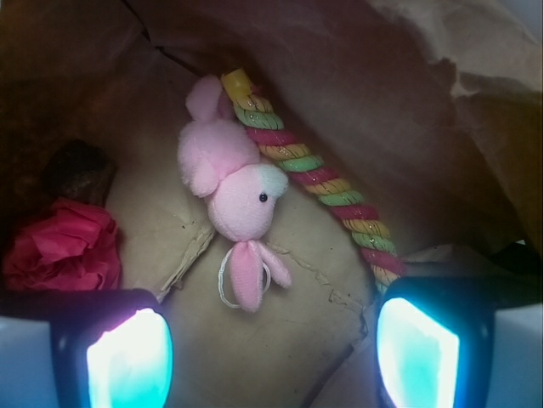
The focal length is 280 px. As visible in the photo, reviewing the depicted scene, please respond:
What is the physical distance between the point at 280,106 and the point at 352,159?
54 mm

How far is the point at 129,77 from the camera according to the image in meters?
0.174

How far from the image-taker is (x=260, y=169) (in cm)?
13.8

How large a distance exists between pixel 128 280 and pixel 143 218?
0.037m

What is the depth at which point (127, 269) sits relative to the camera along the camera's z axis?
0.165 meters

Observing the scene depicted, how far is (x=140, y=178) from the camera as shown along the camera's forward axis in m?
0.173

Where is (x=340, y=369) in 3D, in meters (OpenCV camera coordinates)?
(0.050, 0.098, 0.165)

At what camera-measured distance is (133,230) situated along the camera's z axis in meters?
0.169

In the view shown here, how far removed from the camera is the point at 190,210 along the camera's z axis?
17.1cm

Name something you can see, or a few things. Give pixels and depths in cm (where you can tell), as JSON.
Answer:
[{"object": "pink plush bunny", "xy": [229, 183], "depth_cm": 13.5}, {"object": "multicolored rope", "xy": [309, 171]}, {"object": "red fabric rose", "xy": [64, 251], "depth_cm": 11.8}]

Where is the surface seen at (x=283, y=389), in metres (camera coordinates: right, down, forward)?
(0.015, 0.109, 0.163)

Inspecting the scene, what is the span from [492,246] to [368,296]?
3.36 inches

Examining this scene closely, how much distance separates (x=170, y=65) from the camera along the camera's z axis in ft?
0.577

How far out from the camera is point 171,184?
6.80 inches

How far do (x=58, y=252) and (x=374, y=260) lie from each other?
0.159 metres
